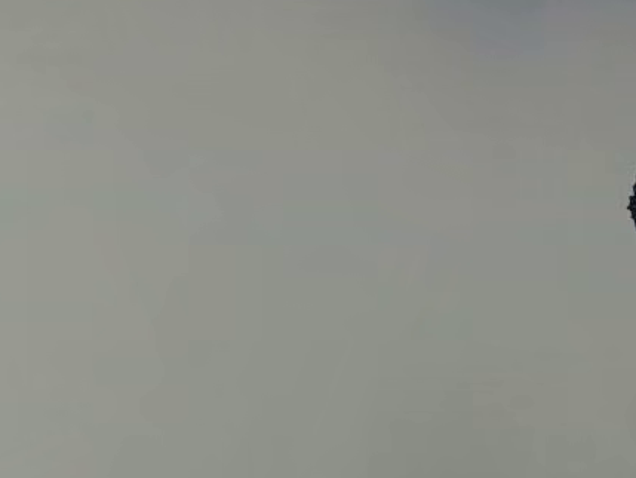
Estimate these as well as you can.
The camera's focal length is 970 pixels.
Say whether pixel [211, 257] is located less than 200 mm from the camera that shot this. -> no
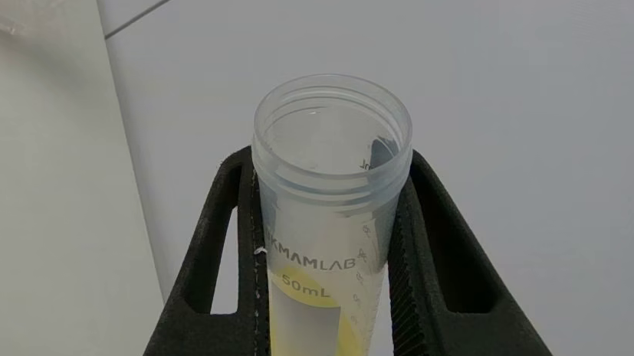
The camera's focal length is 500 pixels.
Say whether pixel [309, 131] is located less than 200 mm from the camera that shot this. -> yes
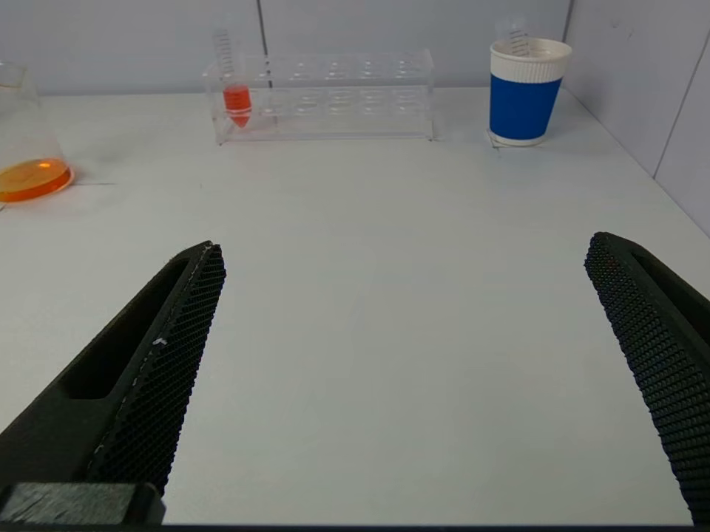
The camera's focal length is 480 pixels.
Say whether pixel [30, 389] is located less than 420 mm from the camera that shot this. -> yes
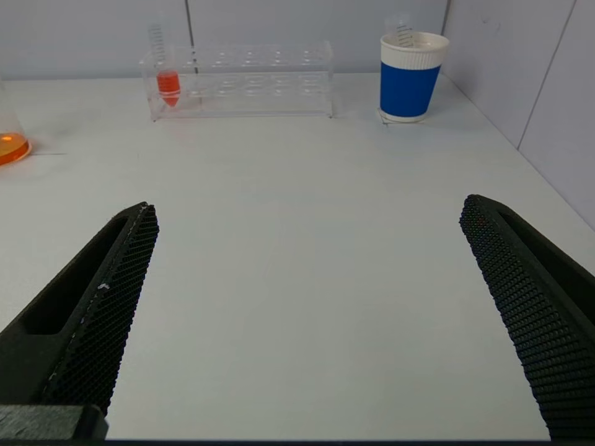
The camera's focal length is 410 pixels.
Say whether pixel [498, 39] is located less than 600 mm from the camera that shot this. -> yes
